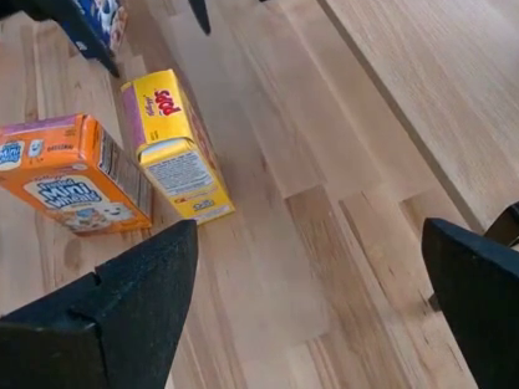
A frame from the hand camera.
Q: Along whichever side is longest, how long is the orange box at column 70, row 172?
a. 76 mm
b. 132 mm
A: b
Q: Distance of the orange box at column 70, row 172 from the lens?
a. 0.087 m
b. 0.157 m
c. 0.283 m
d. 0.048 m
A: c
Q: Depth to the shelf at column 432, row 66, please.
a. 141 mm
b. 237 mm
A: b
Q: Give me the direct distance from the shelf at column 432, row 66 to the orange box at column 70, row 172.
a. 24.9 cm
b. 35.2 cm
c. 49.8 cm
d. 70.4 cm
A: a
